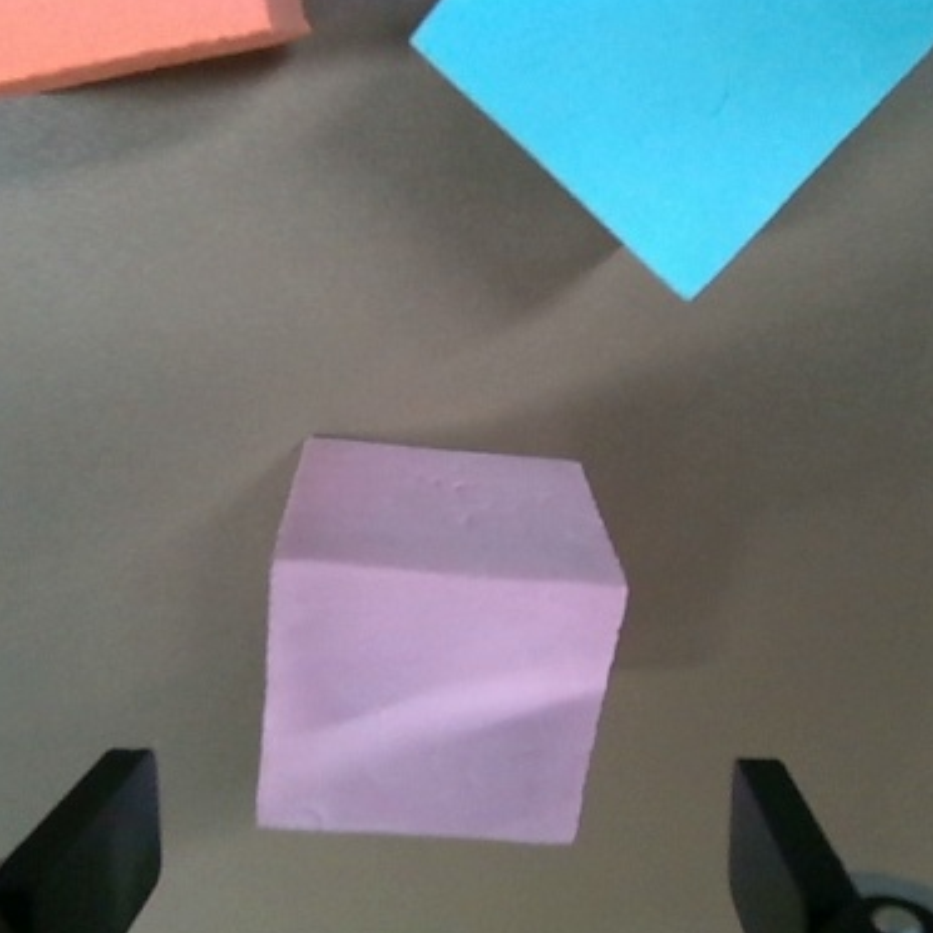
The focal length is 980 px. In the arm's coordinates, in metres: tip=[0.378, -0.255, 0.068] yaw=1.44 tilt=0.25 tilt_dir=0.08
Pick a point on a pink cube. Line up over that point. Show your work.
Pink cube: at (437, 645)
Going straight down, the gripper lands at: (446, 738)
Offset right in the image: about -0.002 m
Offset up in the image: about 0.020 m
Image right, in the arm's axes = (cos(yaw), sin(yaw)) = (cos(1.44), sin(1.44)) = (0.130, 0.991)
Image up, in the arm's axes = (-sin(yaw), cos(yaw)) = (-0.991, 0.130)
Move = offset right * image right + offset up * image up = -0.002 * (0.130, 0.991) + 0.020 * (-0.991, 0.130) = (-0.020, 0.001) m
Target = tip + move = (0.378, -0.255) + (-0.020, 0.001) = (0.358, -0.254) m
Distance to move = sqrt((-0.020)^2 + 0.001^2) = 0.02002 m
Lined up before moving (within 0.02 m)? 0.02002 >= 0.02, so no
